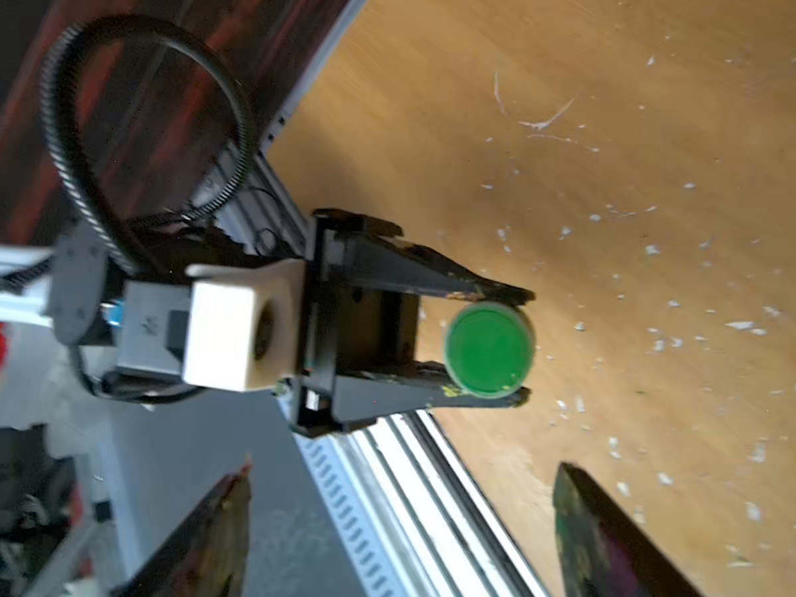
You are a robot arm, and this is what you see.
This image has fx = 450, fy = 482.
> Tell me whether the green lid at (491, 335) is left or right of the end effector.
right
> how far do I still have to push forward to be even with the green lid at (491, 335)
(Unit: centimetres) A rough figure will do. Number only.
7
